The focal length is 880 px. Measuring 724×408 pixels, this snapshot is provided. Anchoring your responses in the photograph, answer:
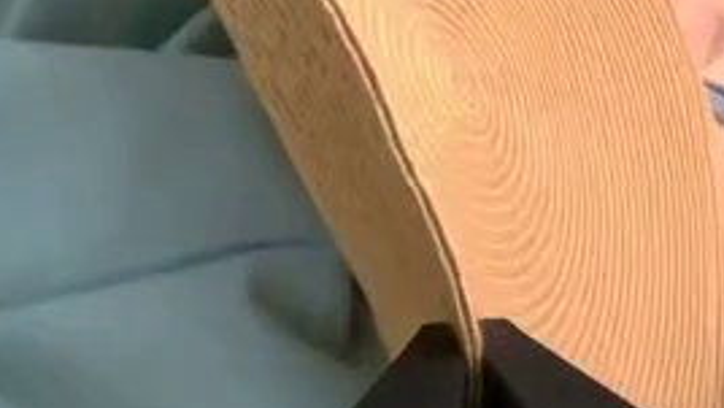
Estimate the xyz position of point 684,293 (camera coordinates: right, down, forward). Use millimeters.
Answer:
(67, 18, 179)

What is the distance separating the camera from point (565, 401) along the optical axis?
0.259 feet

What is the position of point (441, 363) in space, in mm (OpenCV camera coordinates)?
(8, 16, 88)

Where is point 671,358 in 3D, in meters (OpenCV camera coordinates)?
(0.062, 0.031, 0.173)

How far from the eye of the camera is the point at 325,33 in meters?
0.10

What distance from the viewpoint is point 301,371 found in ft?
0.58

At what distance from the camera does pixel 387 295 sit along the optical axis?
0.11 meters

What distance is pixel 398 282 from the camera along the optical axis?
0.349ft

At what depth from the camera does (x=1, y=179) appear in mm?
161

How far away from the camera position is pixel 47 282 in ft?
0.53

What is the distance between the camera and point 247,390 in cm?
17.2

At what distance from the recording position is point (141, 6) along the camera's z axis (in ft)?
0.65

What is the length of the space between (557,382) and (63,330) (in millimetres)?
107
